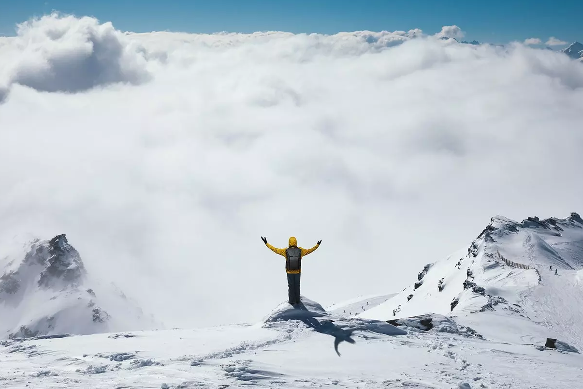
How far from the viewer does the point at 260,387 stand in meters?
11.6

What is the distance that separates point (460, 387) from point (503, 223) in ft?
165

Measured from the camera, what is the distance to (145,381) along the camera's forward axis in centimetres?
1157

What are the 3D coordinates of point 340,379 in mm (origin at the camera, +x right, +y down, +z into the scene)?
(1367, 5186, 12461)

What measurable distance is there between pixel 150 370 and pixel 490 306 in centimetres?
2548

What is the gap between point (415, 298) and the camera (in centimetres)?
5500

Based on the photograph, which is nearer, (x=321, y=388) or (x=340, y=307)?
(x=321, y=388)

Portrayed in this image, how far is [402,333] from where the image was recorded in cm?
1800

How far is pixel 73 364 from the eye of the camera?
13398 millimetres

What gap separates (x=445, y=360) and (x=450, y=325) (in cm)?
603

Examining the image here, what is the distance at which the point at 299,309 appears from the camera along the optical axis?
1838 cm

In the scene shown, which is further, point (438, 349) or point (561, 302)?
point (561, 302)

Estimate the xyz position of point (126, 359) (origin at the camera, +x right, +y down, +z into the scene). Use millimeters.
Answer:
(-5041, 5047, 13625)

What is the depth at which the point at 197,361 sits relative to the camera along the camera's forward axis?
1344 centimetres

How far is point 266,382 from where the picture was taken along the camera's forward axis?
1197 centimetres

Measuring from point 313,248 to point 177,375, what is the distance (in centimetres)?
736

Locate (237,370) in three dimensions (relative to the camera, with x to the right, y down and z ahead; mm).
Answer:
(-1515, 4956, 12550)

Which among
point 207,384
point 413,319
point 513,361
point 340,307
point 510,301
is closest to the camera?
point 207,384

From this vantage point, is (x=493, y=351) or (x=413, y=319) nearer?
(x=493, y=351)

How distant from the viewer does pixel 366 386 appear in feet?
39.5

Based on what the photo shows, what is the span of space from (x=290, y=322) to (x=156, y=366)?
238 inches

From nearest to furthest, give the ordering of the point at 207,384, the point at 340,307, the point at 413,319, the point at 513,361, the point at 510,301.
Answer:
the point at 207,384 < the point at 513,361 < the point at 413,319 < the point at 510,301 < the point at 340,307

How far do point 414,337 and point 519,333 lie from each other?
10890 millimetres
